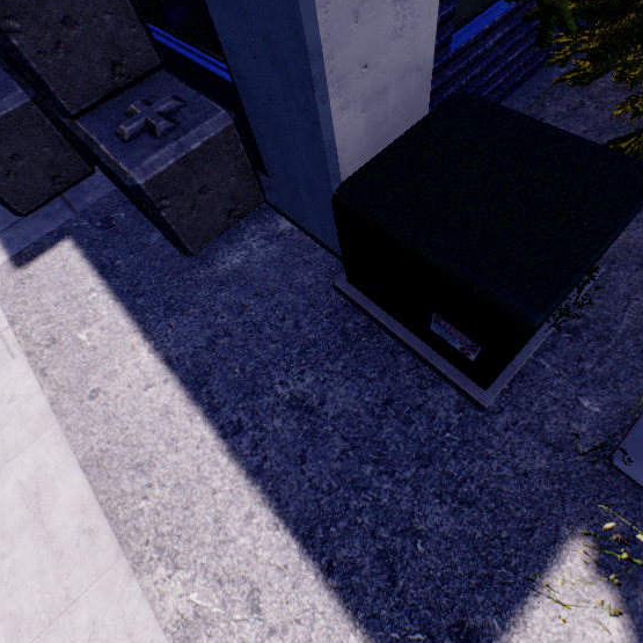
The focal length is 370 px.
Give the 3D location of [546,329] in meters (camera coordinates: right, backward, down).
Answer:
(1.62, -2.65, 0.05)

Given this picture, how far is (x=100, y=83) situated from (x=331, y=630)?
13.7 ft

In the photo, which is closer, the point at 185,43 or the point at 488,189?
the point at 488,189

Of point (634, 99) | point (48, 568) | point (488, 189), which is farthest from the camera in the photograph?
point (634, 99)

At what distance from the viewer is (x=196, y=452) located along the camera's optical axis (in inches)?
110

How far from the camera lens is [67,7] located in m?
2.54

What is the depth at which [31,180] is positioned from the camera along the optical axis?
12.8ft

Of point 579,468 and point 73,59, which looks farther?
point 73,59

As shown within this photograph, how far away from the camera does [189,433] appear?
2.87 metres

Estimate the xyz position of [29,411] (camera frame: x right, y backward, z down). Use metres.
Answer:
(-2.51, -3.29, 0.77)

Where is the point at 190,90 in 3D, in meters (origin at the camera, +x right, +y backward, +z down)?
(-1.08, -2.99, -1.90)

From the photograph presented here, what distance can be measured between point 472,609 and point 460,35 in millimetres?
3926

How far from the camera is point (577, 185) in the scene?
6.42ft

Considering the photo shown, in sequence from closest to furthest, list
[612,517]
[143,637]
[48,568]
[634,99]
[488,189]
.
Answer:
1. [488,189]
2. [612,517]
3. [143,637]
4. [48,568]
5. [634,99]

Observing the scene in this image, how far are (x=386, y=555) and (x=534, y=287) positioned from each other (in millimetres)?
1800

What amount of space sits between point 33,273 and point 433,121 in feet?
13.5

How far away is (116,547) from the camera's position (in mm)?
2700

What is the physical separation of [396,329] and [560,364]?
1183 mm

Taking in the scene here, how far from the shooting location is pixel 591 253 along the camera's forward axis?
5.81 ft

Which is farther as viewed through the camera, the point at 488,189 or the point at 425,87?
the point at 425,87

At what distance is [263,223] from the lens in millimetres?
3715

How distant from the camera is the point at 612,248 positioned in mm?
2979

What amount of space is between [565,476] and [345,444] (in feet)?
4.61
